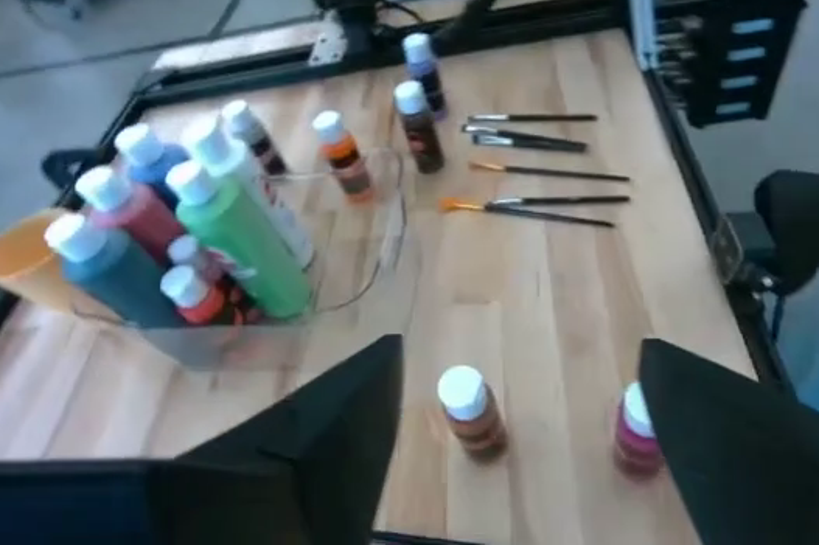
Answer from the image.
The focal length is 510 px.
side offset from the gripper to the red bottle at (128,208)	left 11.1 inches
side offset from the gripper to the green bottle at (218,211)	left 8.0 inches
side offset from the gripper to the white cap at (463,398)	left 0.7 inches
in-hand camera vertical offset from the gripper's centerline to the white cap at (463,398)	down 4.5 inches
